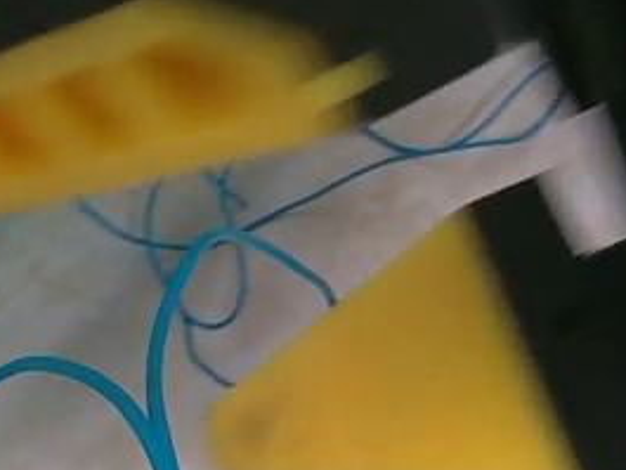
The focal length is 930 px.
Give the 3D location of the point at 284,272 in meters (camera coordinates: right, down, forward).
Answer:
(-0.010, 0.013, 0.318)

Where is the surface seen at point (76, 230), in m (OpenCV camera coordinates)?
(-0.085, -0.002, 0.326)

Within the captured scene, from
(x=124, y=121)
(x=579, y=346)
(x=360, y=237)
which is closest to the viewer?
(x=124, y=121)

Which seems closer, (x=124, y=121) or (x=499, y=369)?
(x=124, y=121)

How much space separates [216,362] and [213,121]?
0.754 feet

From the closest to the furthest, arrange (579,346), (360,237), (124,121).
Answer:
(124,121), (579,346), (360,237)

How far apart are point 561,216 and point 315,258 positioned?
16.2cm

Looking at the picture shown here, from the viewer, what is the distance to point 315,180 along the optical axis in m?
0.33

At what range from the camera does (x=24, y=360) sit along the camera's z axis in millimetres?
304

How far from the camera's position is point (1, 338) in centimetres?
30.9

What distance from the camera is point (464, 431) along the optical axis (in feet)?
0.48

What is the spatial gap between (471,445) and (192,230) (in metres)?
0.19

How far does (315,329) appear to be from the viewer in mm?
170

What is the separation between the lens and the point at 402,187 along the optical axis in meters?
0.33

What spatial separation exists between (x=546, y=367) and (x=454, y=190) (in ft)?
0.61

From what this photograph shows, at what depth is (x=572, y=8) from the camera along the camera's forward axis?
96 millimetres

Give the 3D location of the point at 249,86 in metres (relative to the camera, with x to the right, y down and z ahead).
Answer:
(-0.005, -0.012, 0.077)

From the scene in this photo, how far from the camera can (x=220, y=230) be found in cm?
32.1

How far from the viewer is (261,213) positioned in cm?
32.7

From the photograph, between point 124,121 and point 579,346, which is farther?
point 579,346

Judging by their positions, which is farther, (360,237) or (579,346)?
(360,237)

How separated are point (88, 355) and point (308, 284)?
78 millimetres

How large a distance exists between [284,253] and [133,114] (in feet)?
0.78
